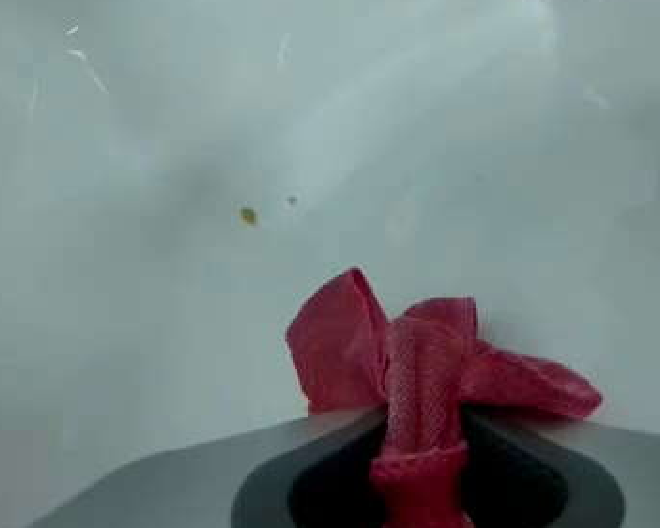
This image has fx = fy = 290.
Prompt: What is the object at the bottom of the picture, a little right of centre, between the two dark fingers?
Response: It is a bunched-up red cloth.

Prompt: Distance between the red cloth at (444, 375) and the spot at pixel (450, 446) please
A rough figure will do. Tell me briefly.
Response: They're about 0.02 m apart.

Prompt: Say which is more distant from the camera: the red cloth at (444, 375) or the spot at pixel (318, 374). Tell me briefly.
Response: My answer is the spot at pixel (318, 374).

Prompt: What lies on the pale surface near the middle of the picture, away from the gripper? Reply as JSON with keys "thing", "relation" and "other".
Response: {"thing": "small yellowish-brown speck", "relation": "on", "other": "pale surface"}

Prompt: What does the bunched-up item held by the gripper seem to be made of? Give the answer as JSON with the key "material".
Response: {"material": "woven fabric"}

